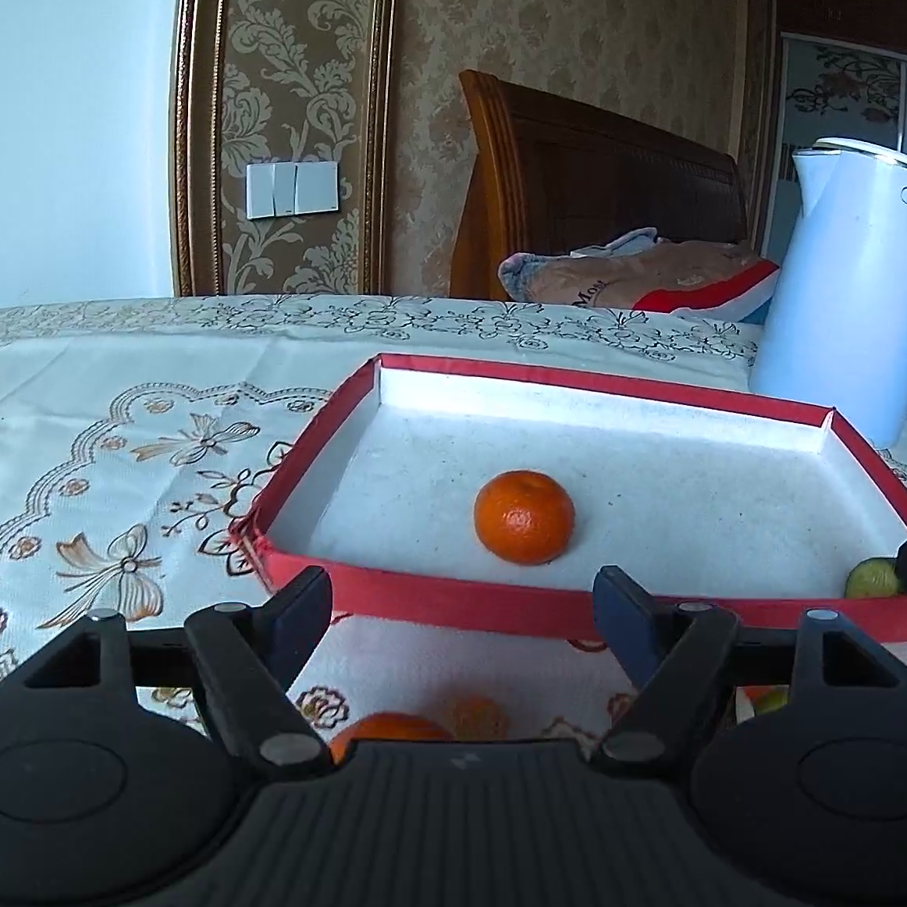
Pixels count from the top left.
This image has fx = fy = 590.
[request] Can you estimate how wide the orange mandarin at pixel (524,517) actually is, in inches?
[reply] 1.7 in or so.
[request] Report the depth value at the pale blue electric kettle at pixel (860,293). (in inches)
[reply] 14.1 in.
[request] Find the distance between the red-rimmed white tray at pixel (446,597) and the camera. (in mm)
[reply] 201 mm, roughly.
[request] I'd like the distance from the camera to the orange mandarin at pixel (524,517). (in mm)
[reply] About 236 mm from the camera.
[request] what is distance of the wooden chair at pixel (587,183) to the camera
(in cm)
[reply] Looks like 140.0 cm.
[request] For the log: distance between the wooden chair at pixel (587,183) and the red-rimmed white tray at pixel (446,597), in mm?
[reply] About 1435 mm apart.
